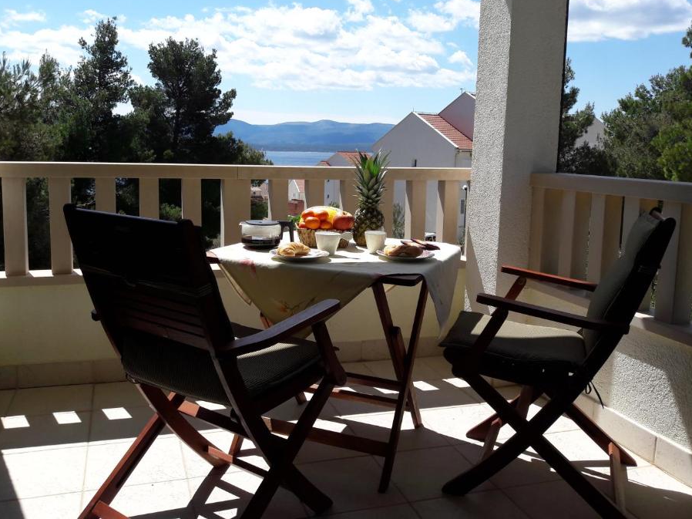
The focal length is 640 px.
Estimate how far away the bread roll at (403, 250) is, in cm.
239.8
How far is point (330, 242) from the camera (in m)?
2.473
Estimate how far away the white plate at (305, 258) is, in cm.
234.0
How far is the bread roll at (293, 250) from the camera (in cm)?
234.4
